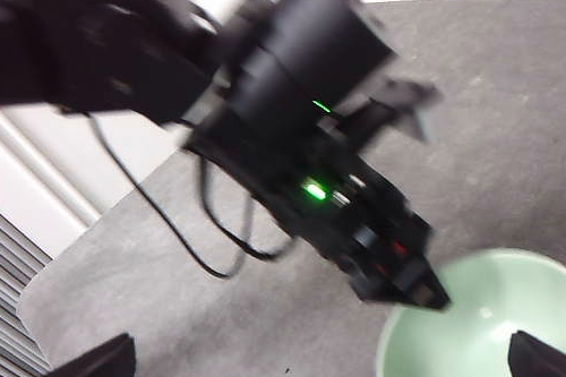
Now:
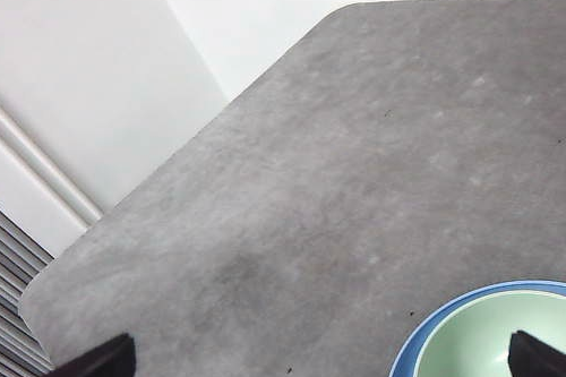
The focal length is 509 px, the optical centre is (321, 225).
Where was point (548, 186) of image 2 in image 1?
[545, 185]
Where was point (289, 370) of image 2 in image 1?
[287, 370]
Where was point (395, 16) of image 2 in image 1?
[393, 16]
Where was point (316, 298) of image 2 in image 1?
[314, 298]
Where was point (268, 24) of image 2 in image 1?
hidden
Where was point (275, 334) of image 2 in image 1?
[273, 334]
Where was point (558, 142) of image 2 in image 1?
[555, 141]
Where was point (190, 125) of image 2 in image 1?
hidden
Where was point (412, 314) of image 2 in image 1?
hidden
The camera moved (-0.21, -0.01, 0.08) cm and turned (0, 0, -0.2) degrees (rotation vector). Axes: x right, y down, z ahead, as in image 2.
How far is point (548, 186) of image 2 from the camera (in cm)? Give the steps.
Same point in image 1: (545, 185)
Lens distortion: small
Without the rotation = (545, 185) rotated by (0, 0, 0.2) degrees = (545, 186)
Shift in x = 545 − 548 = -3 px, too small to triangulate
Depth ≈ 48.8 cm
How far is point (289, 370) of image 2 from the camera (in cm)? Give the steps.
Same point in image 1: (287, 370)
Lens distortion: small
Without the rotation = (287, 370) rotated by (0, 0, 0.2) degrees = (286, 370)
Shift in x = 286 − 289 = -3 px, too small to triangulate
Depth ≈ 46.6 cm
